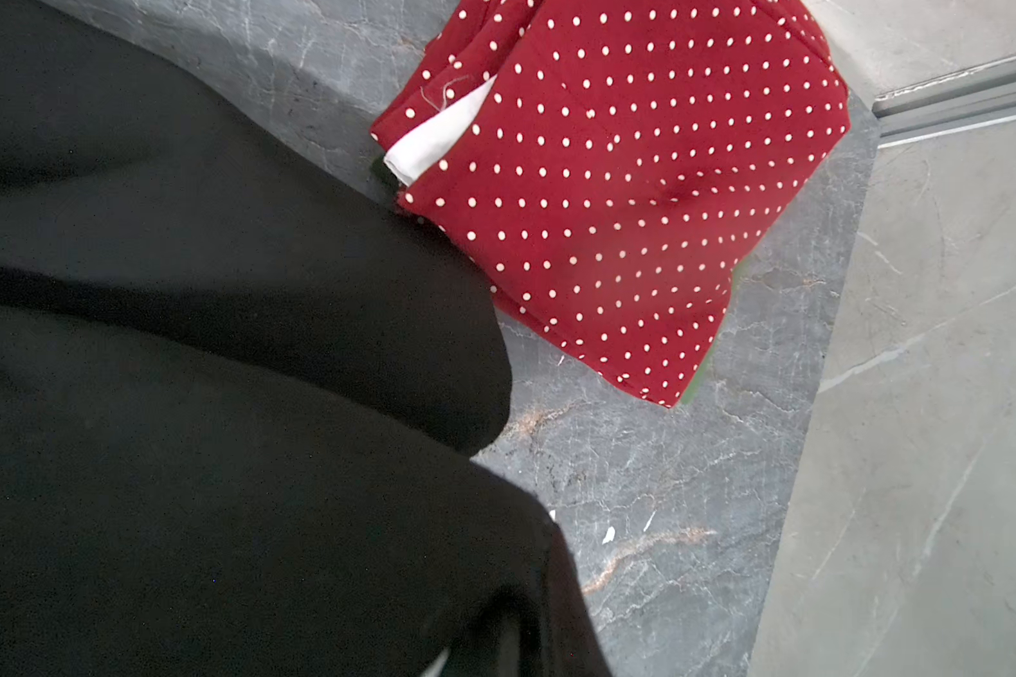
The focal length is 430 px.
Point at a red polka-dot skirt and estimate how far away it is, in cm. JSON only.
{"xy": [660, 119], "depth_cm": 20.6}
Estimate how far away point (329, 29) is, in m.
0.188
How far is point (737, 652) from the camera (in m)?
0.339
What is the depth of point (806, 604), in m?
0.382
